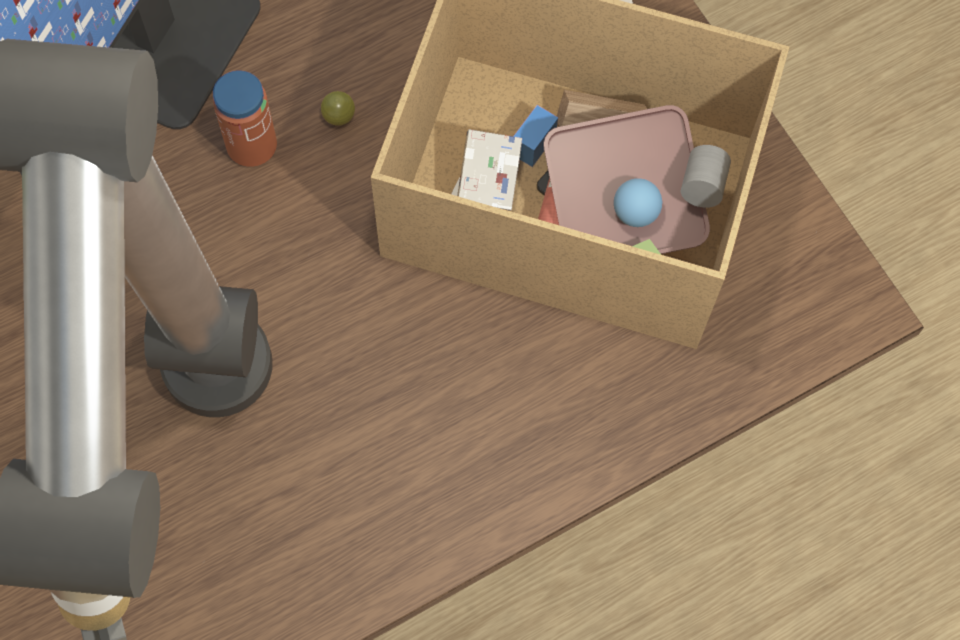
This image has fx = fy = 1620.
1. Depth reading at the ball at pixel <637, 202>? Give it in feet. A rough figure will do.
~6 ft
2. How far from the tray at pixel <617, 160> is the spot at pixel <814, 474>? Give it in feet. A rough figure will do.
~4 ft
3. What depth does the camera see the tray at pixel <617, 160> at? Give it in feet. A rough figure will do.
~6 ft
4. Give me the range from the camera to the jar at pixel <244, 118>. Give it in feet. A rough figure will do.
~6 ft
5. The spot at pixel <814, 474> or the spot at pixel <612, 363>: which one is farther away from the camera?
The spot at pixel <814, 474>
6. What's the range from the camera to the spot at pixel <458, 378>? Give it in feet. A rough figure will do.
~6 ft
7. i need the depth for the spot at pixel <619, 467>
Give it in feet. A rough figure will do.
~6 ft
